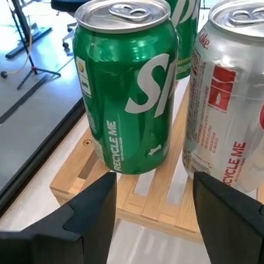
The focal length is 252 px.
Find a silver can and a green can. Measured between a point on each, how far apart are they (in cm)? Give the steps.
Silver can: at (256, 92), depth ≈ 12.0 cm
Green can: at (123, 85), depth ≈ 14.3 cm
Difference across the image ≈ 6.5 cm
Depth difference = 14.3 − 12.0 = 2.3 cm
Distance = √(difference across the image² + depth difference²) = √(6.5² + 2.3²) = 6.9 cm
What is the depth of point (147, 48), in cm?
13.2
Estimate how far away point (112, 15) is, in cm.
13.6
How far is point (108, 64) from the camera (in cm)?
13.5
